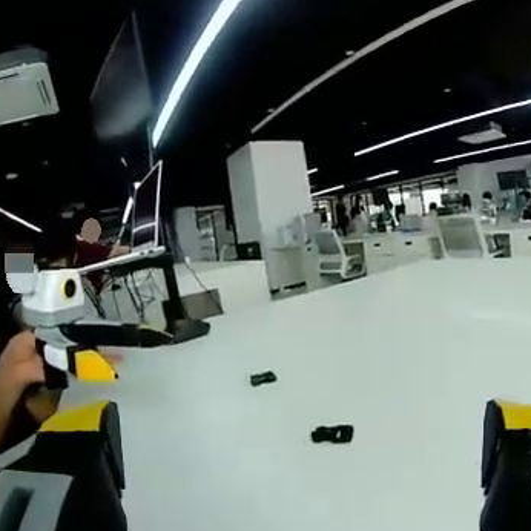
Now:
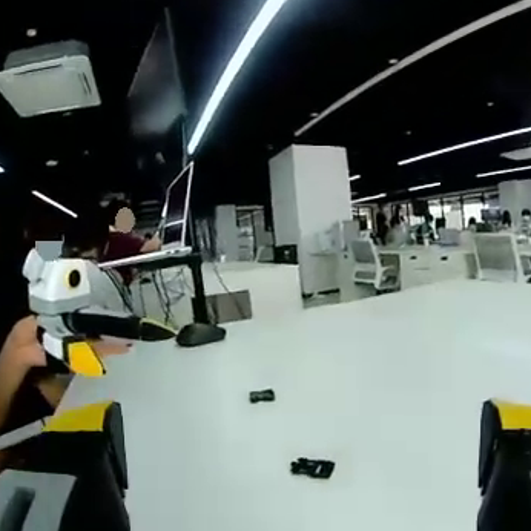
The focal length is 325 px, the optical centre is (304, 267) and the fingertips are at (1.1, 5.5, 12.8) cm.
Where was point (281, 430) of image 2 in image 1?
[287, 407]
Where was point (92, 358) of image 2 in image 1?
[103, 364]
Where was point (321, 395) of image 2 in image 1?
[320, 372]
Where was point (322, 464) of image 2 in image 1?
[342, 429]
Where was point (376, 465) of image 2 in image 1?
[380, 437]
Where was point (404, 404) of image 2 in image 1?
[402, 372]
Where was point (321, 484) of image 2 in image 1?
[343, 448]
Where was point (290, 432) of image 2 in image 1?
[297, 407]
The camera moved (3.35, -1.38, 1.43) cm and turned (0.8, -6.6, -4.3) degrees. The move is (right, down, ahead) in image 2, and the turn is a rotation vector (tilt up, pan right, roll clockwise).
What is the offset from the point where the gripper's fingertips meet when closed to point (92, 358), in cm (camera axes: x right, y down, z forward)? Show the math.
In image 1: (103, 364)
Lens distortion: too large to triangulate
Depth by eye ≈ 25.1 cm
Right of the camera ≈ -20.1 cm
Down from the camera ≈ 8.6 cm
Offset = (right, down, depth) − fingertips = (-20.1, 8.6, 25.1) − (1.1, 5.5, 12.8) = (-21.2, 3.1, 12.3) cm
Is that point where the fingertips would close? no
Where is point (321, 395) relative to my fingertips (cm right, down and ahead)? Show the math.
In image 1: (320, 372)
Lens distortion: small
Corrected for the turn = (320, 372) rotated by (-0.8, 6.6, 4.3) degrees = (350, 381)
Disparity in x = 350 − 321 = 29 px
Pixels from centre = 350 − 304 = 46 px
Depth = (focal length × move right − pixels from centre × move ahead) / disparity = (325 × 3.35 − 46 × 1.43) / 29 = (1088.75 − 65.78) / 29 = 1022.97 / 29 = 35.3 cm
Right of the camera ≈ 1.9 cm
Down from the camera ≈ 14.6 cm
Offset = (right, down, depth) − fingertips = (1.9, 14.6, 35.3) − (1.1, 5.5, 12.8) = (0.8, 9.1, 22.5) cm
Is that point where the fingertips would close? no
